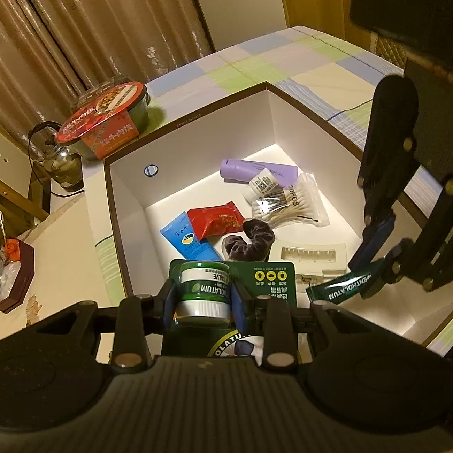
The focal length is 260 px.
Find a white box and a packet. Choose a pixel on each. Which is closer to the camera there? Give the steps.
White box: pixel (259, 123), depth ≈ 35.4 cm
Packet: pixel (214, 221), depth ≈ 31.4 cm
Comparison: 31.4 < 35.4
Closer to the camera: packet
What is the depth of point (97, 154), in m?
0.482
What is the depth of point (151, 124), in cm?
51.9
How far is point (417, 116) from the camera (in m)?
0.102
